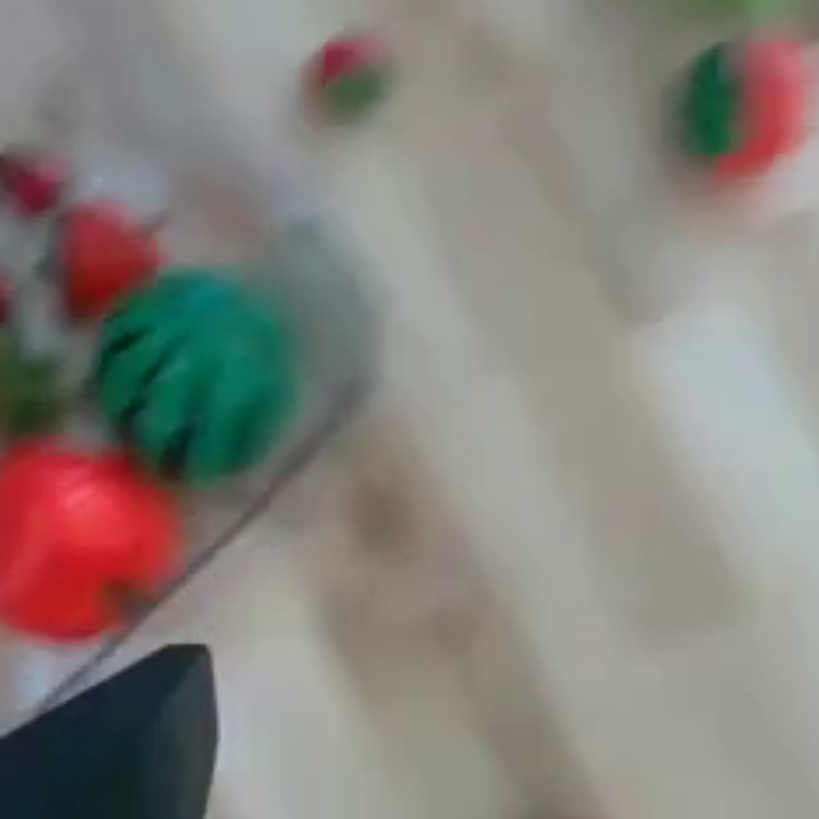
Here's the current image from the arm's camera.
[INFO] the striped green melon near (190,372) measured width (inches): 2
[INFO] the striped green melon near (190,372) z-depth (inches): 12
